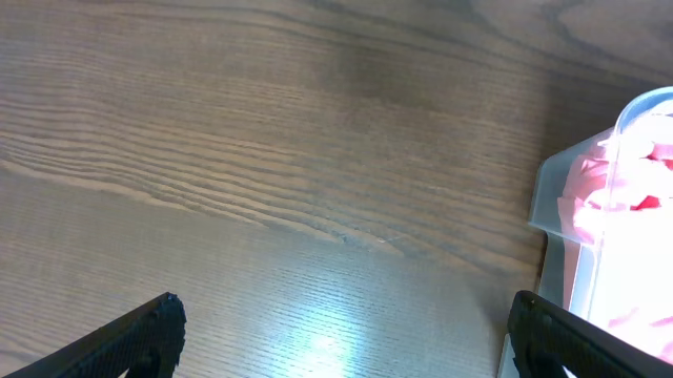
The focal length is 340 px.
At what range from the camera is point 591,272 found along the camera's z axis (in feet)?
0.627

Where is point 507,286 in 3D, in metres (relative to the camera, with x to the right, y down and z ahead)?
(0.158, 0.090, 0.317)

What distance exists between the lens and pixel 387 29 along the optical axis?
1.107ft

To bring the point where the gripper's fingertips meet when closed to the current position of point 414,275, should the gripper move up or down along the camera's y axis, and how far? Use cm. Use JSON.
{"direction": "down", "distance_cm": 4.8}

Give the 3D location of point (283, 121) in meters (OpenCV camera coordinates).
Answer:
(-0.055, -0.069, 0.345)

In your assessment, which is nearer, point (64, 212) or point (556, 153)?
point (556, 153)

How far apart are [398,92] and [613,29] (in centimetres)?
20.8

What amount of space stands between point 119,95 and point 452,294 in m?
0.401

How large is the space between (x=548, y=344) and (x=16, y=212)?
498 millimetres

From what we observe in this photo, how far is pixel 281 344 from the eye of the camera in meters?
0.336

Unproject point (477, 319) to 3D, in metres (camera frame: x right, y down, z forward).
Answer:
(0.131, 0.122, 0.318)

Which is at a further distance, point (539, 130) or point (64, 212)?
point (64, 212)

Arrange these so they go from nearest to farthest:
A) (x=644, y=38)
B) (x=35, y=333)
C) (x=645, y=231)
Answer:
(x=645, y=231)
(x=644, y=38)
(x=35, y=333)

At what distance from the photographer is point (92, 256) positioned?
0.360 meters

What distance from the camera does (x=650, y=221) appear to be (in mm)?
216

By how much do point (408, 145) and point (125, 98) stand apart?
11.93 inches

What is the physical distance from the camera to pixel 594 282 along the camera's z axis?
0.618 ft

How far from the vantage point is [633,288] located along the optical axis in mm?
224

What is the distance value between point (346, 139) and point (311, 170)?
0.046 meters

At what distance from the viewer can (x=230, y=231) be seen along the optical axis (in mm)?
346

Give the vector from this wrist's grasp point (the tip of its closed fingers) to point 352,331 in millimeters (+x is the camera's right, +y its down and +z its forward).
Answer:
(15, 103, 234)

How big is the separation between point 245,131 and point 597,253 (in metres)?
0.303

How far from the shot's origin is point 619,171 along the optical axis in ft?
0.654

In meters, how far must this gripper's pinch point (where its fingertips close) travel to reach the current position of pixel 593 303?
0.179

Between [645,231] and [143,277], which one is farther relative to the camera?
[143,277]

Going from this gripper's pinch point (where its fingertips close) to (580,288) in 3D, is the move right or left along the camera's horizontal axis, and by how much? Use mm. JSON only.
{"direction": "right", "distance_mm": 141}

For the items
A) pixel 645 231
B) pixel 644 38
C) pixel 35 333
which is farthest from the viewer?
pixel 35 333
